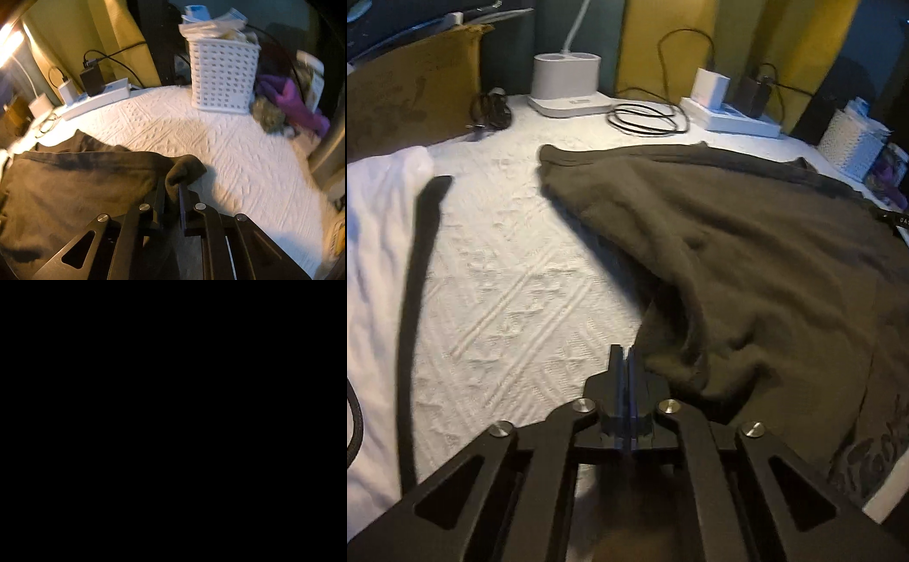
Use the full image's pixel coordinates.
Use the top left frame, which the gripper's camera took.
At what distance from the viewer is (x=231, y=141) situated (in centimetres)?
15.7

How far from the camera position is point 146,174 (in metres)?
0.127

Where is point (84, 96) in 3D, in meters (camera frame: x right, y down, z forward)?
(-0.212, -0.128, 0.257)

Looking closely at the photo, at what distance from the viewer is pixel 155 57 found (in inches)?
8.37

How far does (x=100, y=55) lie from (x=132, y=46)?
0.074 meters

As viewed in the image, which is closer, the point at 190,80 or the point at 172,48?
the point at 172,48

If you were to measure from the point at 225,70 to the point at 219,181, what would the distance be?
0.449 ft

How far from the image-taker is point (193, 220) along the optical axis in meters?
0.070

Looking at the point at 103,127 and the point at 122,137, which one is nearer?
the point at 122,137

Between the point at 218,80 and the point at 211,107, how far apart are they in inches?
1.89

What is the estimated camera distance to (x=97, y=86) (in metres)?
0.231

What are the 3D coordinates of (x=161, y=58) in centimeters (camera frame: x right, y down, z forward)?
(-1.9, -17.3, 21.5)

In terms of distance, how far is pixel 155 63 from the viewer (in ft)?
0.742

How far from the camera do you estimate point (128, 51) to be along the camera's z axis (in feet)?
0.655

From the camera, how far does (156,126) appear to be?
191mm

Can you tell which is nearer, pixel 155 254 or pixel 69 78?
pixel 155 254

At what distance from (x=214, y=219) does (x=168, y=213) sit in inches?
1.80
